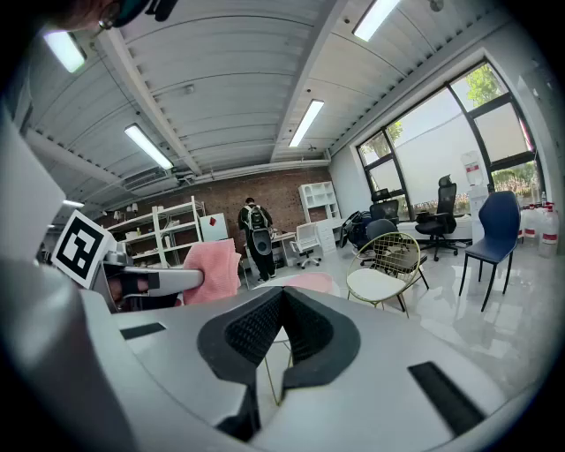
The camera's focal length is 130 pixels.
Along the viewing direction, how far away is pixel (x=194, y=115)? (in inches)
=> Roughly 56.0 in.
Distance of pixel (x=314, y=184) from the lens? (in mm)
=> Roughly 3467 mm.
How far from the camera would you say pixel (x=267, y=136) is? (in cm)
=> Roughly 247.6 cm.
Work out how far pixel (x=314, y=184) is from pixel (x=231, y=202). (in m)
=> Roughly 2.196 m.
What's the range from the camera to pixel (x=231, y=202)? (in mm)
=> Roughly 3171 mm.
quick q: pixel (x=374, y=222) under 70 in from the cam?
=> Yep.
